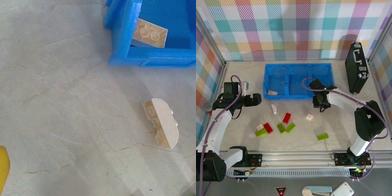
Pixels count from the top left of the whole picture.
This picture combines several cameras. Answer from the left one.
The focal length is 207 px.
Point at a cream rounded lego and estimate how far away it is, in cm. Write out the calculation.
Pixel: (162, 121)
Edge pixels: (153, 98), (172, 147)
Size in the image = √((172 - 153)² + (147 - 98)²) = 53 px
Actual size ≈ 6.3 cm
Depth = focal length · actual size / size in the image = 207 · 6.3 / 53 = 24.6 cm
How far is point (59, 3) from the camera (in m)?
0.28
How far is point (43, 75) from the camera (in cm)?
25.4
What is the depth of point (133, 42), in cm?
27.0
